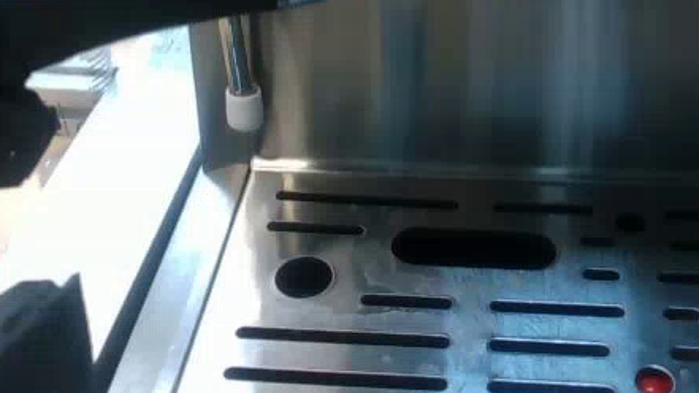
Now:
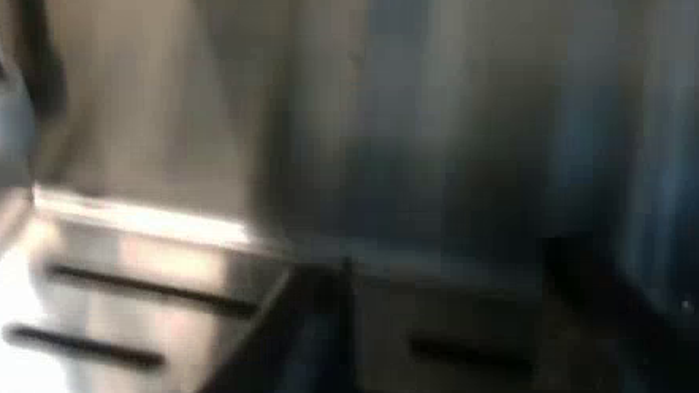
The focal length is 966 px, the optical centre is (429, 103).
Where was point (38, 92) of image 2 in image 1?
[261, 95]
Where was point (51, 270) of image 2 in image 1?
[280, 194]
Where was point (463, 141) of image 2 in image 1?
[508, 95]
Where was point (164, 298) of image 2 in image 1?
[348, 202]
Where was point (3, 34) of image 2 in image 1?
[250, 62]
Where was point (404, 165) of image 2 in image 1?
[475, 112]
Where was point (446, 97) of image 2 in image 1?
[499, 71]
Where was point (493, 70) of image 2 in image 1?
[525, 53]
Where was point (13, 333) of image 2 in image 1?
[273, 227]
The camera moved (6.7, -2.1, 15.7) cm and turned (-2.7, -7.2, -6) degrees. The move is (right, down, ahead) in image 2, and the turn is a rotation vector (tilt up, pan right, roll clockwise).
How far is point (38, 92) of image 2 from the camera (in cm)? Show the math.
In image 1: (261, 95)
Lens distortion: small
Without the rotation = (261, 95) rotated by (2.7, 7.2, 6) degrees = (388, 39)
Disparity in x = 388 - 38 = 350 px
Pixels from centre = 388 - 429 = -41 px
Depth = (focal length · move right - pixels from centre · move ahead) / disparity = (966 · 6.7 - (-41) · 15.7) / 350 = (6472.2 - (-643.7)) / 350 = 7115.9 / 350 = 20.3 cm
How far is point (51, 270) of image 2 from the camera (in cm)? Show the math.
In image 1: (280, 194)
Lens distortion: small
Without the rotation = (280, 194) rotated by (2.7, 7.2, 6) degrees = (396, 138)
Disparity in x = 396 - 51 = 345 px
Pixels from centre = 396 - 429 = -33 px
Depth = (focal length · move right - pixels from centre · move ahead) / disparity = (966 · 6.7 - (-33) · 15.7) / 345 = (6472.2 - (-518.1)) / 345 = 6990.3 / 345 = 20.3 cm
